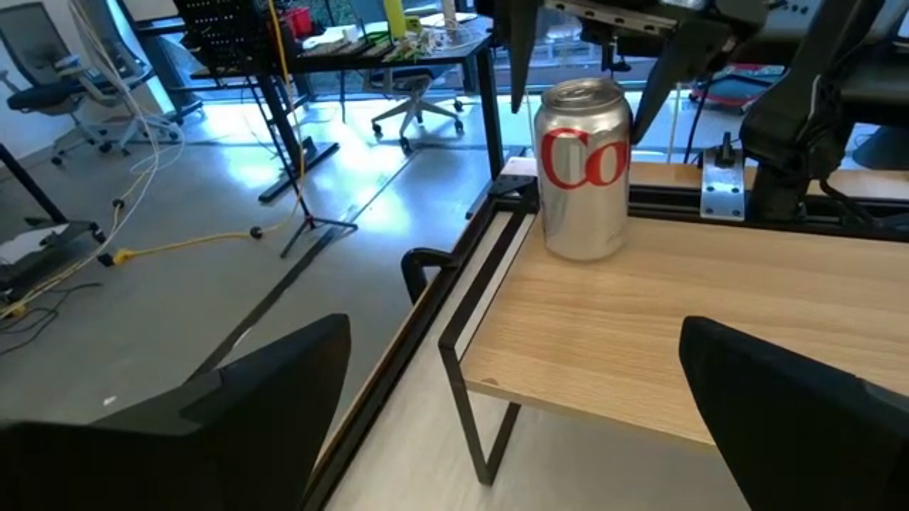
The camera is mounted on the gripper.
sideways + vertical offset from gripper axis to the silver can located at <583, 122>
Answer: Right by 2.6 in; up by 1.5 in.
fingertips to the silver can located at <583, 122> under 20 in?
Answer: Yes.
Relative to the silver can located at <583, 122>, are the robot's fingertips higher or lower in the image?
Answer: Lower.
